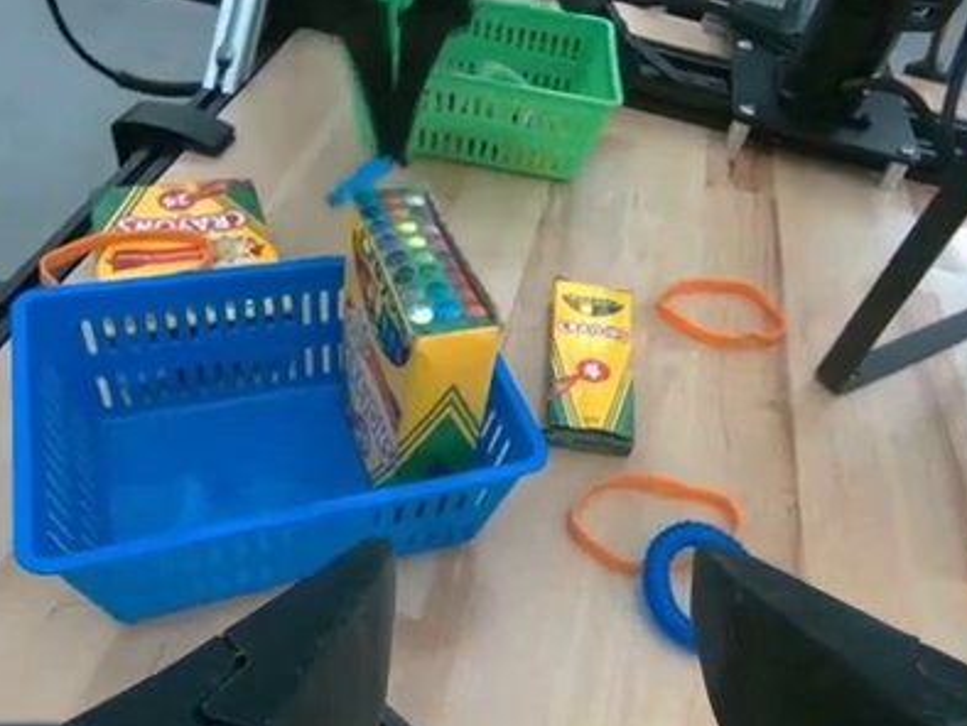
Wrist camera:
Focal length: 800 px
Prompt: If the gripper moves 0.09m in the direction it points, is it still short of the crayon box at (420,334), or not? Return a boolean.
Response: True

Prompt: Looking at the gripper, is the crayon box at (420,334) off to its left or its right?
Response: Confirmed: left.

